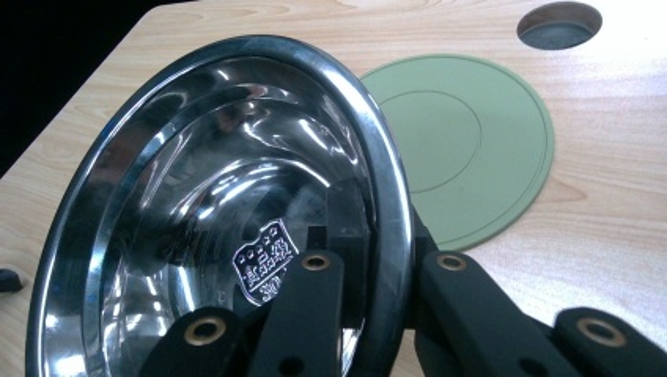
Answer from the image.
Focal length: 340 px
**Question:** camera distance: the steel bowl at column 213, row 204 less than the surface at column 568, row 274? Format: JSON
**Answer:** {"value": true}

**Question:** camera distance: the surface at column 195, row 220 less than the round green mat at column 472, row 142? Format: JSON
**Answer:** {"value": true}

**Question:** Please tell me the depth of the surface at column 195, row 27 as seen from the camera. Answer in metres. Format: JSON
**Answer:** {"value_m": 0.438}

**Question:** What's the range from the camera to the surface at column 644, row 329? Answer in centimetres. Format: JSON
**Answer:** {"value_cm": 14.2}

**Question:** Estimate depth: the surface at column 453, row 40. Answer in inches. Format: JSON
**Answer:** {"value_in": 10.4}

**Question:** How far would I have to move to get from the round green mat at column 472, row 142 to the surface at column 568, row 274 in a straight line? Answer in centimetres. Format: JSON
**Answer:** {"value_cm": 8.8}

